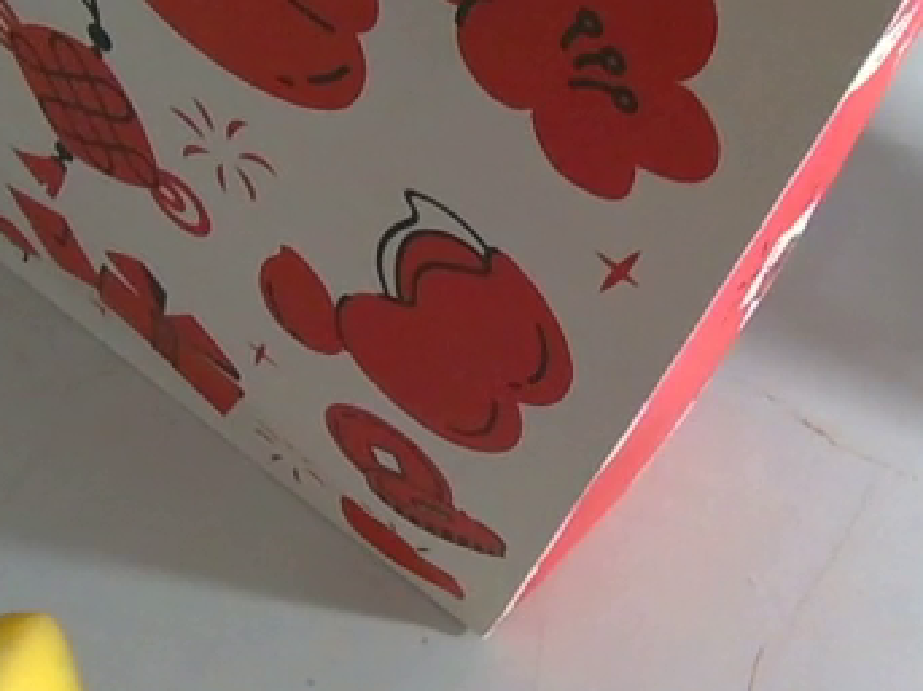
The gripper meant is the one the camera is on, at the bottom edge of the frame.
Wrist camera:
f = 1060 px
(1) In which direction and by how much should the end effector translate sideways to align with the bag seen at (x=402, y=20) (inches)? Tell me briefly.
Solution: It's 1.0 inches to the left.
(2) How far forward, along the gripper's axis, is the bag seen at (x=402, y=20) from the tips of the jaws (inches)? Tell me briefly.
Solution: The bag seen at (x=402, y=20): 3.0 inches.
